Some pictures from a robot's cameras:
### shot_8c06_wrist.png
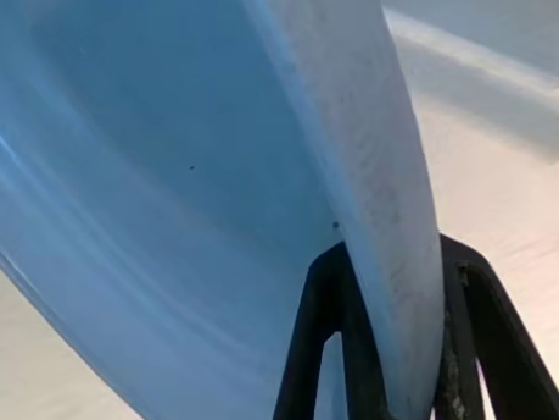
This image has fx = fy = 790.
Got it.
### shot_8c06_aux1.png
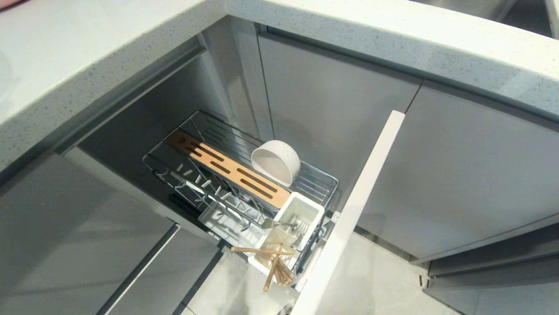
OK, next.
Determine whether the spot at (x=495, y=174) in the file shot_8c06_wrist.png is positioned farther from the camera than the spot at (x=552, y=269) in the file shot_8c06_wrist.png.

yes

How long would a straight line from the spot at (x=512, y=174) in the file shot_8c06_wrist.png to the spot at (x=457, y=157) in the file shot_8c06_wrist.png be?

3.9 cm

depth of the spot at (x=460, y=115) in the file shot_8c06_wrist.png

57.1 cm

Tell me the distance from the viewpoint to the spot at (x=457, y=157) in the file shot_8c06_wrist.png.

53.3 cm

